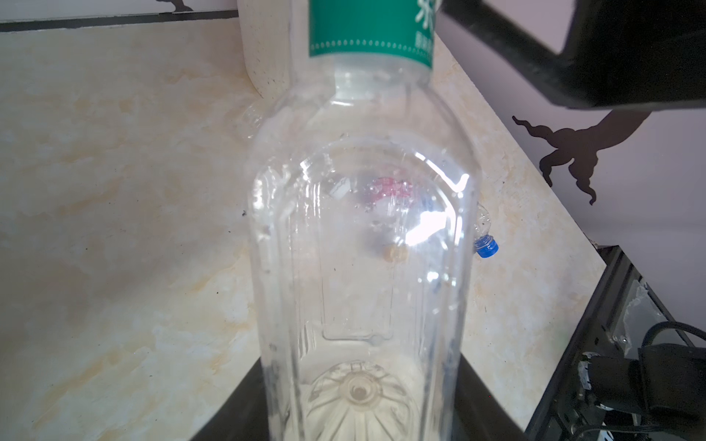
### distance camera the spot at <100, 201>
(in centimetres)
24.9 cm or so.

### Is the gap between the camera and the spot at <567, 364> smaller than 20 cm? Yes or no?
no

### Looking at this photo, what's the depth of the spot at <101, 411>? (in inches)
About 7.9 in from the camera.

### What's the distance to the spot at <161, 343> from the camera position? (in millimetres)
About 228 mm.

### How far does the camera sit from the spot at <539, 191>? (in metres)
0.519 m.

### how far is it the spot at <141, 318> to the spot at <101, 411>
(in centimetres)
It's about 6.6 cm.

